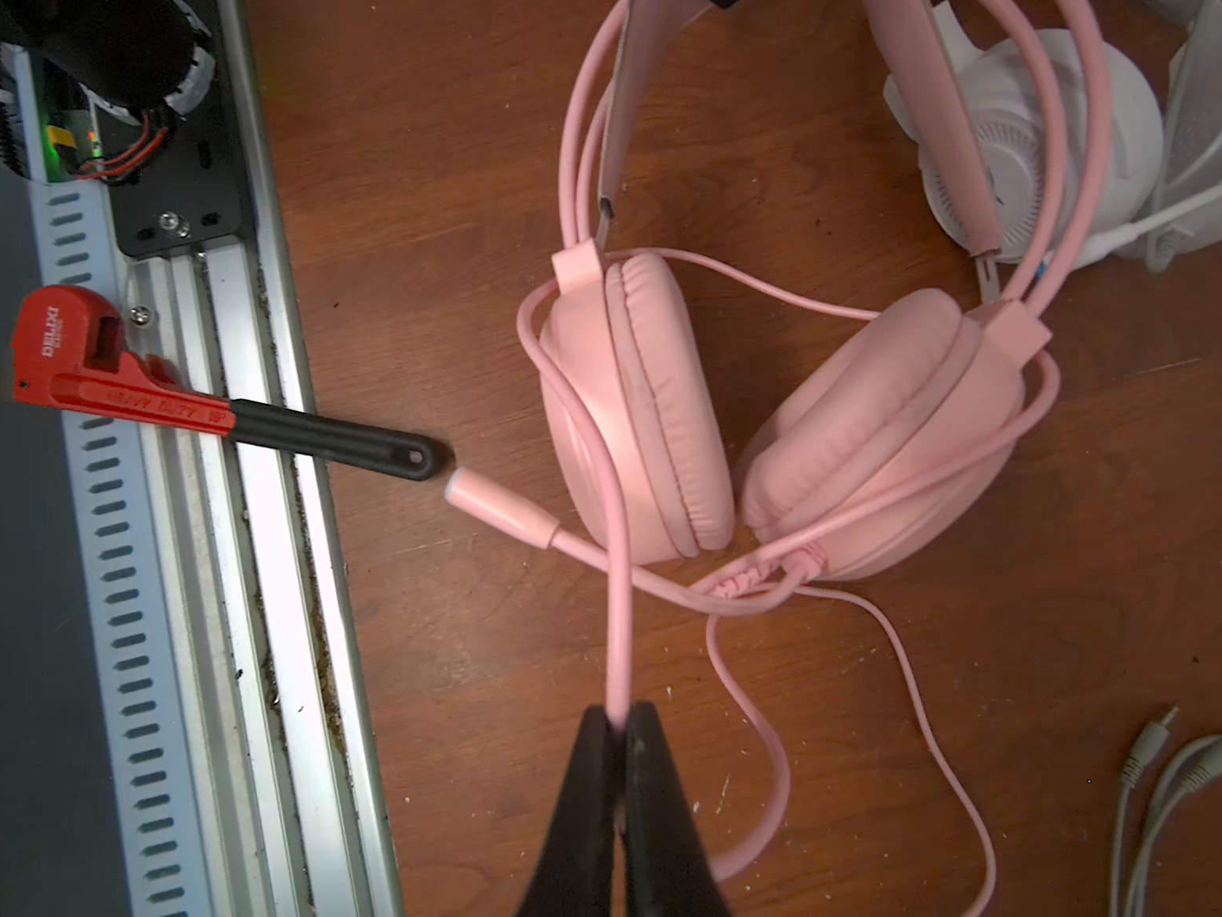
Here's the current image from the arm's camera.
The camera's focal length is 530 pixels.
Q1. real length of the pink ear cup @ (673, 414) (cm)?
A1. 9.0

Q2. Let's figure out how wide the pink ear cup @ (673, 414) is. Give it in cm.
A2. 2.5

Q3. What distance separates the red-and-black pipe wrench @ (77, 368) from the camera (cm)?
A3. 26.9

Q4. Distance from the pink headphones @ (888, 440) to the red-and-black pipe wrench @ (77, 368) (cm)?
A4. 37.2

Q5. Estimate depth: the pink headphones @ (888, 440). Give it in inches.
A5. 6.2

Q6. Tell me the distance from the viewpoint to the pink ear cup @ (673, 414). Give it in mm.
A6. 161

